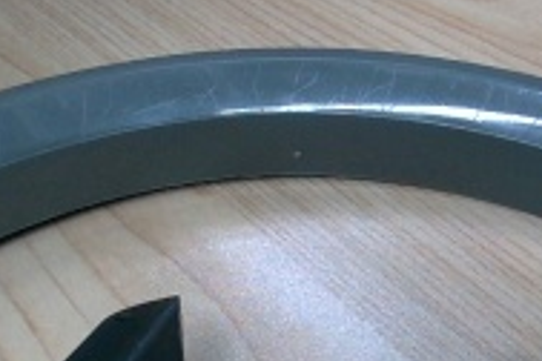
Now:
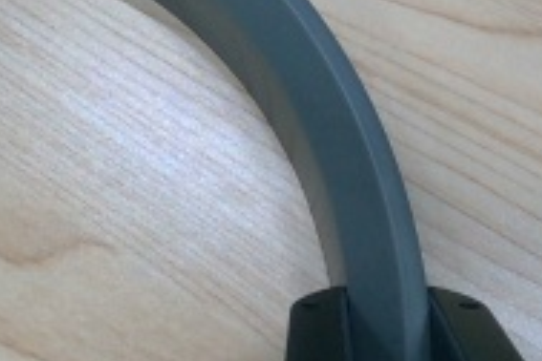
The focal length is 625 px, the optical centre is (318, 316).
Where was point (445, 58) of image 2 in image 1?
out of view
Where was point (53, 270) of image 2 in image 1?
out of view
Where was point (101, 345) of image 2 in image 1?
out of view
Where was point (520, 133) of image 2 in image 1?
out of view
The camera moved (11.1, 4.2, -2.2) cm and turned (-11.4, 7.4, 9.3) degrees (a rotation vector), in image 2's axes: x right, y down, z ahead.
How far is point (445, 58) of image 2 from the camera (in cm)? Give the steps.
Match in image 1: out of view, so can't triangulate
Estimated depth ≈ 13.9 cm
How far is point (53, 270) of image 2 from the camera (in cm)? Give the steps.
Match in image 1: out of view, so can't triangulate
Estimated depth ≈ 12.0 cm
